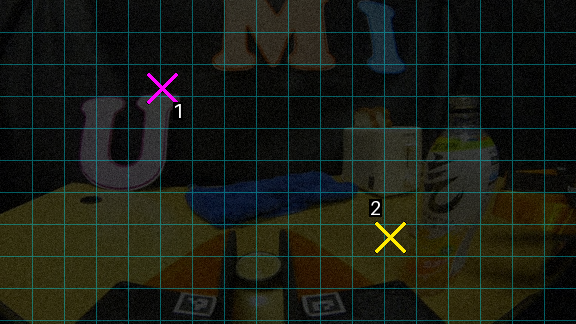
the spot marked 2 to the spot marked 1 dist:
62.3 cm
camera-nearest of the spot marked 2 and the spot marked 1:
The spot marked 2
